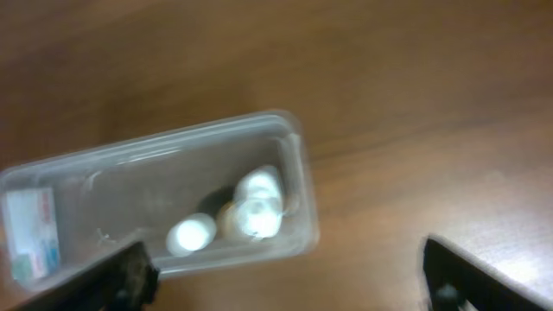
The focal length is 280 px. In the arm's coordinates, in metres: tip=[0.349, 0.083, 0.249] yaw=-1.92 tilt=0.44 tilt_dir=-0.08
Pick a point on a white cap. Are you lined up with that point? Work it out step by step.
White cap: at (191, 236)
Where the gripper would land: (299, 181)
Offset right in the image ≈ -0.107 m
Offset up in the image ≈ -0.052 m
Image right, in the arm's axes = (cos(yaw), sin(yaw)) = (cos(-1.92), sin(-1.92)) = (-0.342, -0.940)
Image up, in the arm's axes = (-sin(yaw), cos(yaw)) = (0.940, -0.342)
Move = offset right * image right + offset up * image up = -0.107 * (-0.342, -0.940) + (-0.052) * (0.940, -0.342) = (-0.012, 0.118) m
Goal = tip + move = (0.349, 0.083) + (-0.012, 0.118) = (0.337, 0.201) m
Length of the move = sqrt((-0.012)^2 + 0.118^2) = 0.119 m
Lined up (within 0.02 m)? 0.119 >= 0.02, so no
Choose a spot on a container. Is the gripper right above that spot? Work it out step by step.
Container: at (125, 187)
Where the gripper would land: (299, 181)
Offset right in the image ≈ -0.238 m
Offset up in the image ≈ -0.014 m
Image right, in the arm's axes = (cos(yaw), sin(yaw)) = (cos(-1.92), sin(-1.92)) = (-0.342, -0.940)
Image up, in the arm's axes = (-sin(yaw), cos(yaw)) = (0.940, -0.342)
Move = offset right * image right + offset up * image up = -0.238 * (-0.342, -0.940) + (-0.014) * (0.940, -0.342) = (0.068, 0.229) m
Goal = tip + move = (0.349, 0.083) + (0.068, 0.229) = (0.417, 0.312) m
Length of the move = sqrt(0.068^2 + 0.229^2) = 0.239 m
Lined up (within 0.02 m)? 0.239 >= 0.02, so no
